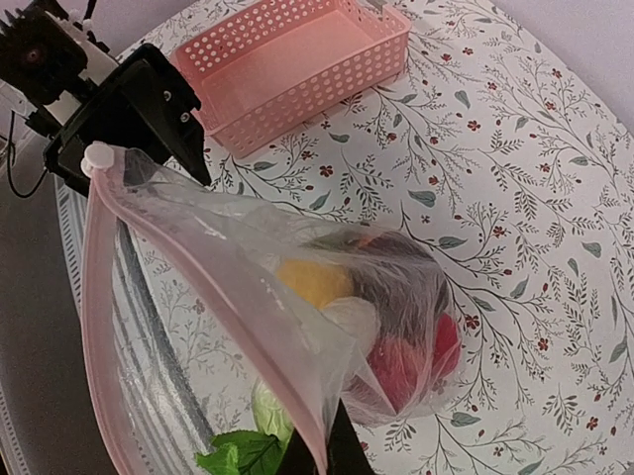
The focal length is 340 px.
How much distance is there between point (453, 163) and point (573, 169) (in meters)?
0.169

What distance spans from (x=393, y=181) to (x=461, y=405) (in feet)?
0.863

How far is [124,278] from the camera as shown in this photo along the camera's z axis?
42.4 centimetres

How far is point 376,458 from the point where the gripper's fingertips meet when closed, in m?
0.286

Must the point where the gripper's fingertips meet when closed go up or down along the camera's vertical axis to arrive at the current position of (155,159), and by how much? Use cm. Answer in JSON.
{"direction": "up", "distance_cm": 10.2}

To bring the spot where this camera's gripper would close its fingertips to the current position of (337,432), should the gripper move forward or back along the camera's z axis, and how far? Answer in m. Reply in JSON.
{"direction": "back", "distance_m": 0.023}

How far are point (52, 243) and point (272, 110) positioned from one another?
469 mm

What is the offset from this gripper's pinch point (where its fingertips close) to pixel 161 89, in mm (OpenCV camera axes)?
(-87, -132, 67)

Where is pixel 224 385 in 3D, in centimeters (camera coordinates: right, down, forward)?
(-11.0, 17.5, 35.6)

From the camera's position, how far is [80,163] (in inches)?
6.04

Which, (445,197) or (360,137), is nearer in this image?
(445,197)

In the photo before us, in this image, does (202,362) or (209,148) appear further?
(209,148)

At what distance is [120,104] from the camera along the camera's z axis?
0.536 feet

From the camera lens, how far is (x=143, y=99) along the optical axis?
0.512 ft

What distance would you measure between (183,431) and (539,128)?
0.602 m

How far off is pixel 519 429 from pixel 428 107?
0.406 metres

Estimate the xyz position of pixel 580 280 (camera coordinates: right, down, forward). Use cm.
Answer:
(30.2, 5.2, 30.7)

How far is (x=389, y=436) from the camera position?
307mm

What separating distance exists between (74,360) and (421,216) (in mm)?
540

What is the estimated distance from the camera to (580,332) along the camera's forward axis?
292 millimetres

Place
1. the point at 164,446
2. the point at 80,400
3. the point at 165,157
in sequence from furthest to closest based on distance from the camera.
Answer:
1. the point at 80,400
2. the point at 164,446
3. the point at 165,157

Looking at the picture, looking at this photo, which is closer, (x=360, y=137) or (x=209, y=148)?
(x=360, y=137)

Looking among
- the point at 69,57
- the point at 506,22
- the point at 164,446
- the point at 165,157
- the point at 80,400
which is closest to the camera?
the point at 69,57

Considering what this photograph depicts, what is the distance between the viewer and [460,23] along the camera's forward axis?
440 millimetres

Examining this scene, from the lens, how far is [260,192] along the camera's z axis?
0.417 meters

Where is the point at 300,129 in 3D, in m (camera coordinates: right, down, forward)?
(-0.024, -0.141, 0.432)

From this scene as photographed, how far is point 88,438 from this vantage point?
364mm
